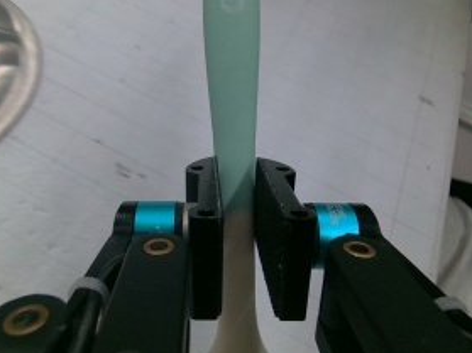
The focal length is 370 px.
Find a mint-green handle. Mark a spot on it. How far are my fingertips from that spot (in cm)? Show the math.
Where the fingertips would meet: at (232, 196), depth ≈ 11.4 cm
Mint-green handle: at (227, 93), depth ≈ 9.6 cm
Ahead = object depth − fingertip depth = 9.6 − 11.4 = -1.8 cm
Right of the fingertips ≈ -0.3 cm
Down from the fingertips ≈ -2.8 cm
Total distance = √(ahead² + right² + down²) = √((-1.8)² + (-0.3)² + (-2.8)²) = 3.3 cm
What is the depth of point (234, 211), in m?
0.093
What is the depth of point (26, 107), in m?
0.191
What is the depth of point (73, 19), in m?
0.224
